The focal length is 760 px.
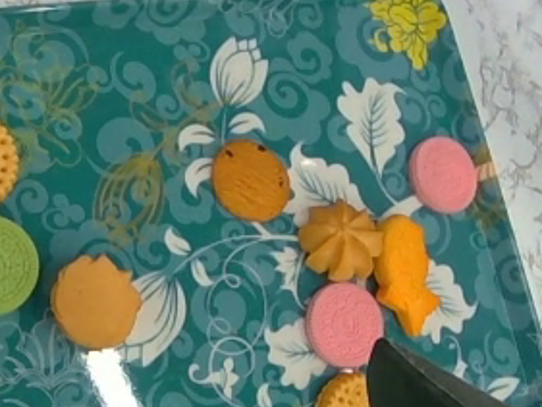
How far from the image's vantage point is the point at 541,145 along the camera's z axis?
50.6 centimetres

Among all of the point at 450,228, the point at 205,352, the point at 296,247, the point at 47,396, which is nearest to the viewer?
the point at 47,396

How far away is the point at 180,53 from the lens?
1.282 feet

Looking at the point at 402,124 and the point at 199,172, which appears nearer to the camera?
the point at 199,172

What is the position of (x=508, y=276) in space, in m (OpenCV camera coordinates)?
(0.134, 0.043, 0.454)

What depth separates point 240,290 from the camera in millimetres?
373

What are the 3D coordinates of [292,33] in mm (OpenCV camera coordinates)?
(10, -92, 428)

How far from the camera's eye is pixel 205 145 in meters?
0.384

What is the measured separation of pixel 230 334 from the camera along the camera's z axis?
14.38 inches

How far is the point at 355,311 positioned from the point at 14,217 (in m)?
0.178

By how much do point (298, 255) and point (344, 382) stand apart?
6.8cm

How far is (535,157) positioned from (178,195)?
24.6 cm

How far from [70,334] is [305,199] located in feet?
0.492

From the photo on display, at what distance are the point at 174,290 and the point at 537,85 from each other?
290 mm

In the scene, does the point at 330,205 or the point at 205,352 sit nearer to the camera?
the point at 205,352

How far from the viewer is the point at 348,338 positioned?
389mm

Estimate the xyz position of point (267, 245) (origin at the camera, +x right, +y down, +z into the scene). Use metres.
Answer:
(-0.003, 0.022, 0.387)

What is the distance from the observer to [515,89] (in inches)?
19.95

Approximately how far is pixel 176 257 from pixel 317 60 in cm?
14.3

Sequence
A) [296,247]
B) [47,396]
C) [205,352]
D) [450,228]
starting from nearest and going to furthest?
[47,396]
[205,352]
[296,247]
[450,228]

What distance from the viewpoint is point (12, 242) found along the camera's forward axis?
12.48 inches

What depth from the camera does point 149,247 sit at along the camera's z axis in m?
0.356
